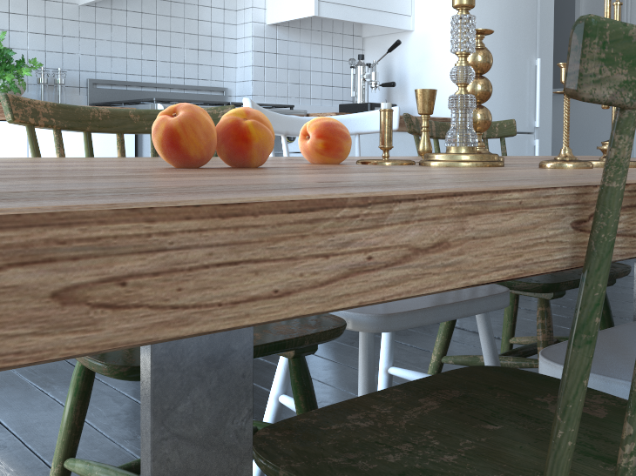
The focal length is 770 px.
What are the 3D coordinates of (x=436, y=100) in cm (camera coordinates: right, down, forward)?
(59, -68, 374)

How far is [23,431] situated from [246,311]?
189 cm

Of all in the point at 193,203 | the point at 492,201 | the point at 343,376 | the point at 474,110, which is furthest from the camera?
the point at 343,376

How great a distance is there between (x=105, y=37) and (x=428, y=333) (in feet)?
6.20

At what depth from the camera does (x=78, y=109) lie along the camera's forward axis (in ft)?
4.67

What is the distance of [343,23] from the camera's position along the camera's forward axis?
4.01 meters

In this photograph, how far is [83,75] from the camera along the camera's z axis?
10.9ft

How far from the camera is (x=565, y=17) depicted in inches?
221

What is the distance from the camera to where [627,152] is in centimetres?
48

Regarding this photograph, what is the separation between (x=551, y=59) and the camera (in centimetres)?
416

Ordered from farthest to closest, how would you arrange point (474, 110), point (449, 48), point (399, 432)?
point (449, 48)
point (474, 110)
point (399, 432)

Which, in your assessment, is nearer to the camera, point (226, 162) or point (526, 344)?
point (226, 162)

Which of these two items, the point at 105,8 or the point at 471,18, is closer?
the point at 471,18

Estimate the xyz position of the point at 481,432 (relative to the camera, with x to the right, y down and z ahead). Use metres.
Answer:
(0.17, 0.20, 0.82)

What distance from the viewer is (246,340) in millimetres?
563

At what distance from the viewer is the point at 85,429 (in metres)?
2.08

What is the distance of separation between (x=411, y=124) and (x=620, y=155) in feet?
4.77

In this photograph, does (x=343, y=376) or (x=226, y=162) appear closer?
(x=226, y=162)

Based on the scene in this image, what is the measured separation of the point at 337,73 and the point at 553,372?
314 centimetres

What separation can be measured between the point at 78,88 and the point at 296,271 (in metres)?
3.18

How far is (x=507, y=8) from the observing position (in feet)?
12.2

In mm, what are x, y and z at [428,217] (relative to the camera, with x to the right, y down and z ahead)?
(65, -12, 452)

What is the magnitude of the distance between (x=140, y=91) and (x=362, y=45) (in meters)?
1.28
